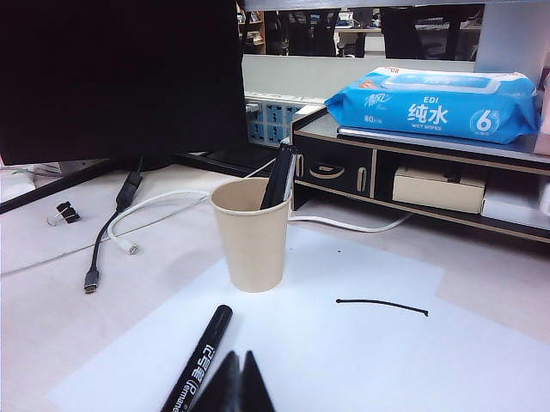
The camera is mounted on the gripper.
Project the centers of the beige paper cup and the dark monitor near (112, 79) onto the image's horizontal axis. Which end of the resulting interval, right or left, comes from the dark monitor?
left
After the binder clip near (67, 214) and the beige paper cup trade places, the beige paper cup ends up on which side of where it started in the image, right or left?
left
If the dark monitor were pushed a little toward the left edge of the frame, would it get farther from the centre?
yes
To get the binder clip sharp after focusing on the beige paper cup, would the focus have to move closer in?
no
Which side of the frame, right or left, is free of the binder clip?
right
